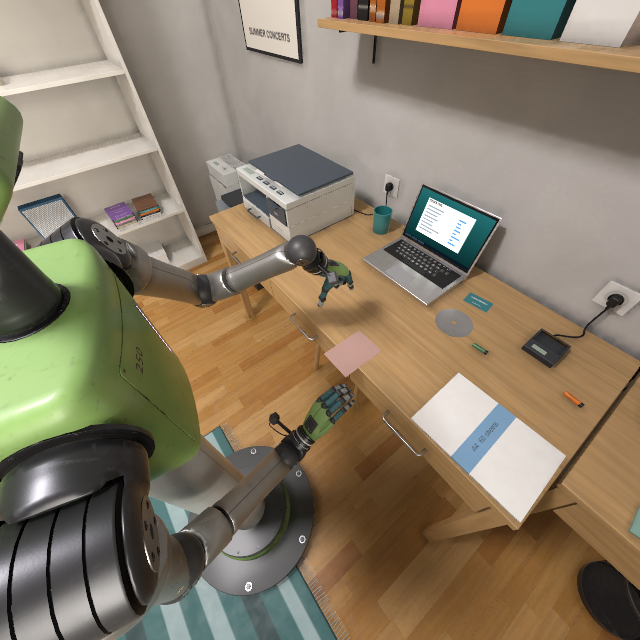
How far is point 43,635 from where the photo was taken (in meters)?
0.19

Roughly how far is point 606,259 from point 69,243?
121.8 centimetres

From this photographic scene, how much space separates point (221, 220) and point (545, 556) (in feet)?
6.54

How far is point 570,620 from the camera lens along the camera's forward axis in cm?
107.2

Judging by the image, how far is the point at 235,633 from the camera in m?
1.08

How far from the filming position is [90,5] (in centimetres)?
139.3

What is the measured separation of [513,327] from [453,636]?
43.86 inches

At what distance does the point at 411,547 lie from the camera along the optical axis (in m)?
1.22

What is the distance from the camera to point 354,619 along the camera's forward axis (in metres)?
1.10

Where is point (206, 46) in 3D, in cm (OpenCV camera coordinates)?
(-72.7, -175.1, 190.9)

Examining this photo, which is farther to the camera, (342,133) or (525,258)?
(342,133)

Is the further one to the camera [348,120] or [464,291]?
[348,120]

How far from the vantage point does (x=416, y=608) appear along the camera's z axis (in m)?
1.11

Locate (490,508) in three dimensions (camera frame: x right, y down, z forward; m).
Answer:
(0.402, 0.444, 0.702)

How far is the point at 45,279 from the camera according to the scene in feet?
0.97

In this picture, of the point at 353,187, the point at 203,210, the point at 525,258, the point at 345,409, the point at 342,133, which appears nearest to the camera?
the point at 345,409

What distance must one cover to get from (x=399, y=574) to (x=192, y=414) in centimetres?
120.3

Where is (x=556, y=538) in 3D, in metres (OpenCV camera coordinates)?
(0.969, 0.895, 1.221)

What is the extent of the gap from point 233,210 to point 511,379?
137.4 centimetres

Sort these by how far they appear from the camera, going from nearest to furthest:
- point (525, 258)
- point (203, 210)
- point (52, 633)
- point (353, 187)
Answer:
1. point (52, 633)
2. point (525, 258)
3. point (353, 187)
4. point (203, 210)

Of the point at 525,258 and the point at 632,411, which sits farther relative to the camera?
the point at 525,258

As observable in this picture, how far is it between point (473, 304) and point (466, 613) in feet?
3.71

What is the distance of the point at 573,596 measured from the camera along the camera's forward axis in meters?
1.11
